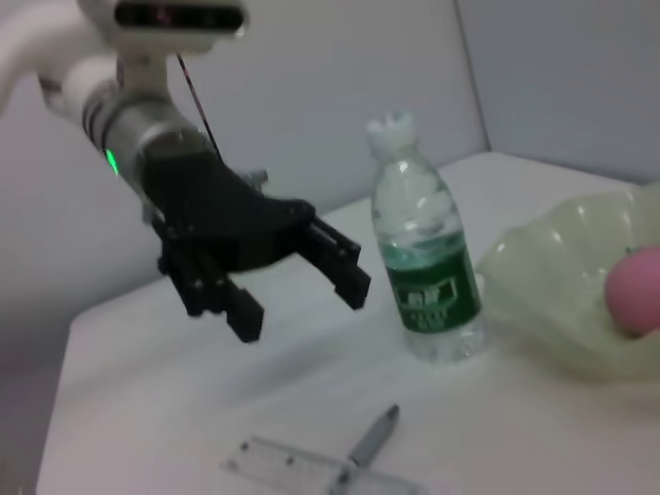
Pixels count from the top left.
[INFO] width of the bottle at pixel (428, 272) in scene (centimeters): 6
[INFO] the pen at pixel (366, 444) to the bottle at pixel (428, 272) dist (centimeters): 12
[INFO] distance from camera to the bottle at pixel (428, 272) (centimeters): 41
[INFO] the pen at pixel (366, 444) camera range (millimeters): 382
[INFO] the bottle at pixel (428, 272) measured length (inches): 7
